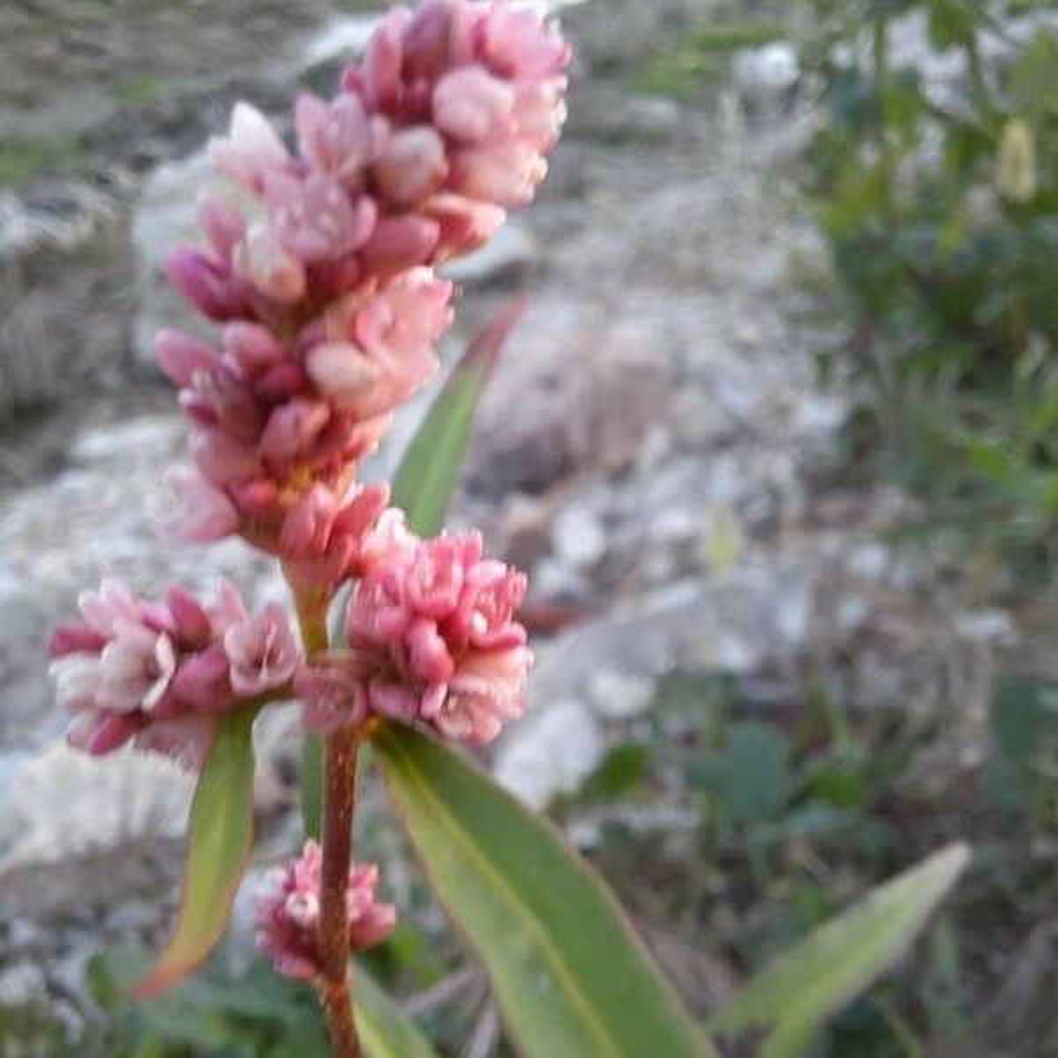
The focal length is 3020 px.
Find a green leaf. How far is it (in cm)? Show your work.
Location: (214, 850)
Endpoints: (164, 988), (249, 709)
Size in the image = sqrt((249 - 164)^2 + (988 - 709)^2) = 292 px
Physical size: about 1.5 cm
Distance from the camera = focal length * physical size / size in the image = 3020 * 1.5 / 292 = 15.5 cm
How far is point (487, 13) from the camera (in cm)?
15.5
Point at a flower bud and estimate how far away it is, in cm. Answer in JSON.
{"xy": [411, 166], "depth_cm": 15.1}
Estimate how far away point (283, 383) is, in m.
0.153
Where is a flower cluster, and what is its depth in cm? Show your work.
Location: (164, 667)
Endpoints: (57, 685), (297, 646)
Size in the image = sqrt((297 - 57)^2 + (685 - 646)^2) = 243 px
Physical size: about 1.3 cm
Distance from the camera = focal length * physical size / size in the image = 3020 * 1.3 / 243 = 16.2 cm
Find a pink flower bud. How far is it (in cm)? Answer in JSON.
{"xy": [304, 914], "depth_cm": 17.7}
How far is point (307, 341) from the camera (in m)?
0.153
